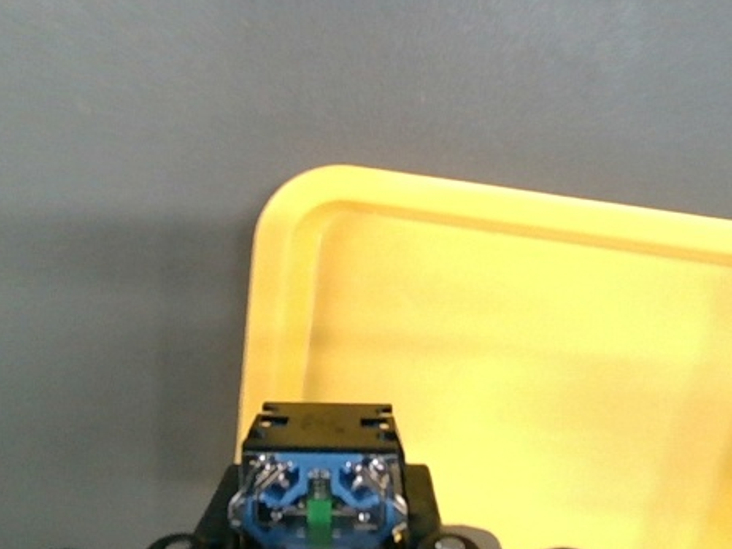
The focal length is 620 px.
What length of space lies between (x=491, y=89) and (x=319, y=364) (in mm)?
151

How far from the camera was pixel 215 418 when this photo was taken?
31.9 cm

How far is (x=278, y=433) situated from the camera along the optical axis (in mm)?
132

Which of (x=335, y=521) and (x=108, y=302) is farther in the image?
(x=108, y=302)

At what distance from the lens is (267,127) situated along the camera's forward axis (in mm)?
279

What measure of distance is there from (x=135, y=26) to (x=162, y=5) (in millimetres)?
15

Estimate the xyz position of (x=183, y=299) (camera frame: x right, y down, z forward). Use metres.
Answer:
(-0.090, 0.012, 0.302)

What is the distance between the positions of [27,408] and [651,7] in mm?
358

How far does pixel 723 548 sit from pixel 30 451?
0.37 metres

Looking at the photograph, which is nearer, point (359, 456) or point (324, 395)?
point (359, 456)

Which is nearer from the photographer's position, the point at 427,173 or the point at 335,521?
the point at 335,521

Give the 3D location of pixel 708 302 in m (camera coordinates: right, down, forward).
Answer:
(0.162, 0.013, 0.291)

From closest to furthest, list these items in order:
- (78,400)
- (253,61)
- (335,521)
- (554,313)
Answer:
(335,521)
(253,61)
(554,313)
(78,400)

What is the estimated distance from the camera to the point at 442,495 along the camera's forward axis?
0.32m

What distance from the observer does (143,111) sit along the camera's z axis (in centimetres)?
27.9

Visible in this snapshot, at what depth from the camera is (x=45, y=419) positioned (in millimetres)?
323

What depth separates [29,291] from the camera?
0.30 meters

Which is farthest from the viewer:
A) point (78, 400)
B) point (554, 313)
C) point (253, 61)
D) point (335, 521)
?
point (78, 400)

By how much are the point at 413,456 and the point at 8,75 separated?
266 millimetres

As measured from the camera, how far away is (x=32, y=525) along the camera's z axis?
1.122ft

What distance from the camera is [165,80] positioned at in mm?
275

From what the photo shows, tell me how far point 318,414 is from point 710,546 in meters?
0.28

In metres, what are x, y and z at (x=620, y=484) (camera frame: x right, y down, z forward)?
(0.133, 0.110, 0.318)
